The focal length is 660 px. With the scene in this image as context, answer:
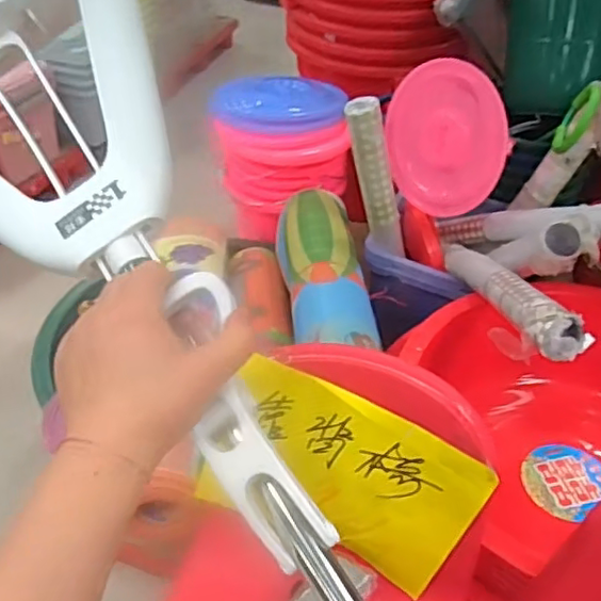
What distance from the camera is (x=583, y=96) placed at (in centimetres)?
138.7

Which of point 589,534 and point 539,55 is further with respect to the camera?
point 539,55

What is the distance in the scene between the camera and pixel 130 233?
1.469 feet

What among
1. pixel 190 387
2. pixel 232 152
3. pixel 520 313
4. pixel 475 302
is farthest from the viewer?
pixel 232 152

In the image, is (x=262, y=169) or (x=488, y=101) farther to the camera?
(x=262, y=169)

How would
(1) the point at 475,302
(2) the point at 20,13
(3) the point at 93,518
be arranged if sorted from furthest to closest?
(1) the point at 475,302, (2) the point at 20,13, (3) the point at 93,518

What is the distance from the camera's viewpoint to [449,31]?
1.705 metres

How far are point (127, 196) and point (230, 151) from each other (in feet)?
4.263

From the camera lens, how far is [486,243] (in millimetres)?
1541

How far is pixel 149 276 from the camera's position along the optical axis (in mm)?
376

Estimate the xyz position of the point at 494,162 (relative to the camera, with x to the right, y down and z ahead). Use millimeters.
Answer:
(404, -283, 1377)

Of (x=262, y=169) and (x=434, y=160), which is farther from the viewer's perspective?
(x=262, y=169)

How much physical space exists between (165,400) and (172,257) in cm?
118.5

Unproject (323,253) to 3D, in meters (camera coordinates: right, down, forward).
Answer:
(0.048, -0.095, 1.363)

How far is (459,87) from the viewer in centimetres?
136.7

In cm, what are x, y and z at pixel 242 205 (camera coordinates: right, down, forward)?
(-15.2, -24.8, 175.9)

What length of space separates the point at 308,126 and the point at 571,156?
64.7 cm

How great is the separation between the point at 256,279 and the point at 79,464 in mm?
1158

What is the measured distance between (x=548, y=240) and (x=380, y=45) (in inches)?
32.61

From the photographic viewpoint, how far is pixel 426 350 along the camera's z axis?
3.984 feet

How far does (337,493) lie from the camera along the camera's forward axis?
0.711 metres

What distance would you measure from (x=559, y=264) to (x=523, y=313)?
22.8 centimetres

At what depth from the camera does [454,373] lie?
1.246 meters
